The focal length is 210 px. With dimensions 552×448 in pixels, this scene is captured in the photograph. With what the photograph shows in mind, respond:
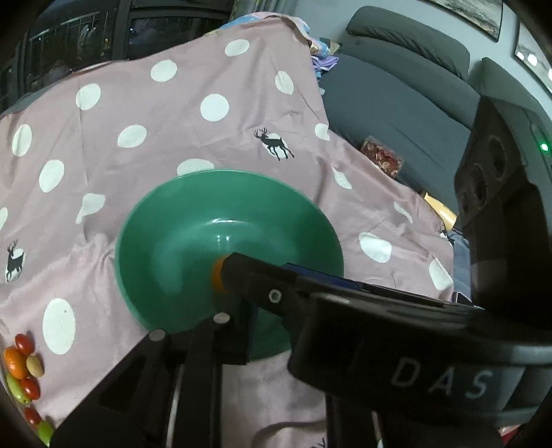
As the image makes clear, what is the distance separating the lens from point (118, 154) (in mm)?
307

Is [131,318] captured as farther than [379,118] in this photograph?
No

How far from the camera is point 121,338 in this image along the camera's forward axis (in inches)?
5.50

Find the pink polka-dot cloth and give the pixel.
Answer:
(138,114)

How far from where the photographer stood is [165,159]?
343 millimetres

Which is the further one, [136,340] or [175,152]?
[175,152]

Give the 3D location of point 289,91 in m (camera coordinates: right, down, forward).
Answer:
(0.033, -0.343, 0.463)

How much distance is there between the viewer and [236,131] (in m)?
0.435

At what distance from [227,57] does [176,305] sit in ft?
1.802

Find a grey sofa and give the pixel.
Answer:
(397, 97)

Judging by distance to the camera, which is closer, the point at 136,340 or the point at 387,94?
the point at 136,340

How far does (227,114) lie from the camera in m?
0.425

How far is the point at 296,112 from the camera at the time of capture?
0.484 metres

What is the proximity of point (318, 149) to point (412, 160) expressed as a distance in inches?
10.86

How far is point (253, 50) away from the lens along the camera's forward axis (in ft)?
1.304

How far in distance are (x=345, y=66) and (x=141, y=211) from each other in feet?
2.563

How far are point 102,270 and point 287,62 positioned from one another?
0.587m

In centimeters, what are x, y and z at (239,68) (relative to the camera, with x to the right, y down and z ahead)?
(-9.1, -38.4, 40.8)

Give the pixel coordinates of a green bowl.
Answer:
[193,214]

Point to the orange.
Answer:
[217, 274]

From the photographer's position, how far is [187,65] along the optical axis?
37.5 cm
